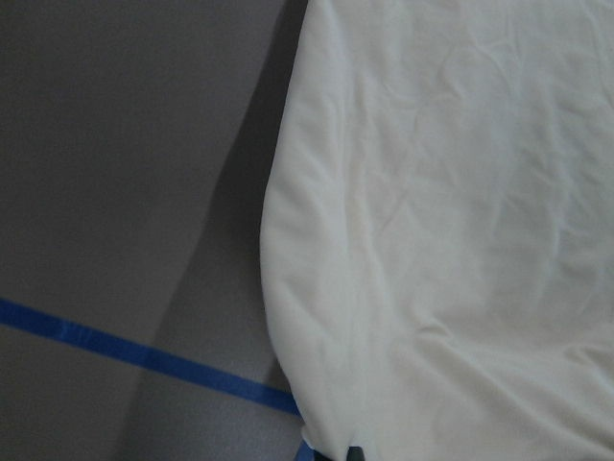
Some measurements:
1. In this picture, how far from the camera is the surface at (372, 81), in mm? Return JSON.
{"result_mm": 227}
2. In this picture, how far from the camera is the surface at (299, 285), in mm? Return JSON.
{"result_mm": 171}
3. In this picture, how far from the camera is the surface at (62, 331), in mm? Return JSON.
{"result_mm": 197}
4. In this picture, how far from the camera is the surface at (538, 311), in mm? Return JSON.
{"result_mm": 269}
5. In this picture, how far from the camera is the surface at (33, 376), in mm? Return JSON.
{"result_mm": 195}
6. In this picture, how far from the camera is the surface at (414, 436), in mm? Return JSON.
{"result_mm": 220}
